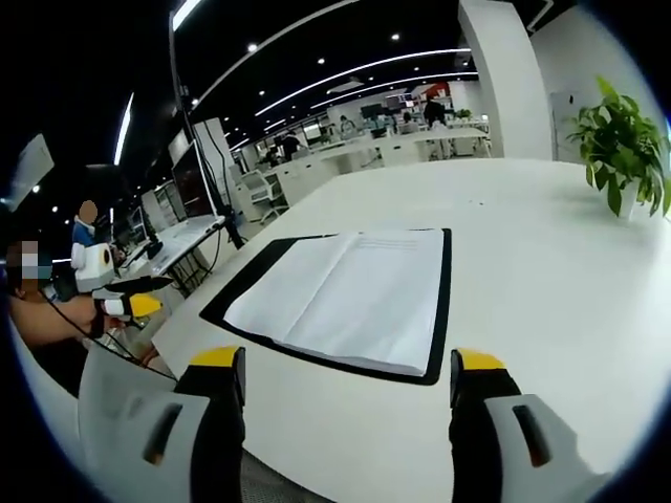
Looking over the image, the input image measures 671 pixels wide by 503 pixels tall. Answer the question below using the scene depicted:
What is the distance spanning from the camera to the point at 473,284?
277 mm

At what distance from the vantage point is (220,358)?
0.385 feet

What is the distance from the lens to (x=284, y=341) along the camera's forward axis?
284 mm

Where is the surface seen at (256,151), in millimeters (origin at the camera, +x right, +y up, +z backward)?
(-2364, 2831, -5145)

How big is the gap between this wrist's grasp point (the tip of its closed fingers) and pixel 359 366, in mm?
124

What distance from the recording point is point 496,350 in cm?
18.6

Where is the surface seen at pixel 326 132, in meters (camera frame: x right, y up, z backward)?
(-0.478, 3.367, -5.329)

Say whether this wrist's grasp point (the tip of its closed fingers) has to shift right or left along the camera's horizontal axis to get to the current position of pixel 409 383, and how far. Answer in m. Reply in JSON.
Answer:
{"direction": "right", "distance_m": 0.064}

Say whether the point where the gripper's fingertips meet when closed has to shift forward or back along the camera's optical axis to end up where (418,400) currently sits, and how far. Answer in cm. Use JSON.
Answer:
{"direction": "forward", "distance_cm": 5.1}

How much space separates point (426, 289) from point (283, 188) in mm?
2938

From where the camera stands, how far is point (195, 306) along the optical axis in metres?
0.457

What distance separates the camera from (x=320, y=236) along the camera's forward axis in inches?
22.25

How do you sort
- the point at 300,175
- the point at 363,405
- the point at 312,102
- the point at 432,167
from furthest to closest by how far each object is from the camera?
the point at 312,102, the point at 300,175, the point at 432,167, the point at 363,405

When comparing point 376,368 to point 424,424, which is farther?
point 376,368

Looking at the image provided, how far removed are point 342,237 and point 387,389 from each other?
1.177 ft

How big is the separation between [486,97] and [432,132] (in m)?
0.967

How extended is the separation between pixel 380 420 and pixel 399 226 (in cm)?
39.7

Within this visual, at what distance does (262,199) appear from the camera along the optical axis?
311.1cm

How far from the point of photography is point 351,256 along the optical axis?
1.370 ft

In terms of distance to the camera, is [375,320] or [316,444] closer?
[316,444]

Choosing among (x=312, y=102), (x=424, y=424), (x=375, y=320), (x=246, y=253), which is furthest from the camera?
(x=312, y=102)

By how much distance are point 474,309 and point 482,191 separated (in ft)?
1.457

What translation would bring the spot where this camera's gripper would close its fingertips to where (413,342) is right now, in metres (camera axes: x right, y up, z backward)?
(0.072, -0.032, -0.095)

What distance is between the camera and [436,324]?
0.246 meters

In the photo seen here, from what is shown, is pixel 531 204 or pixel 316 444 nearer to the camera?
pixel 316 444

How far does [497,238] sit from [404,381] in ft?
1.022

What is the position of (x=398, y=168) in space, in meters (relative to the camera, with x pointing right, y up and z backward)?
(0.263, 0.425, -0.982)
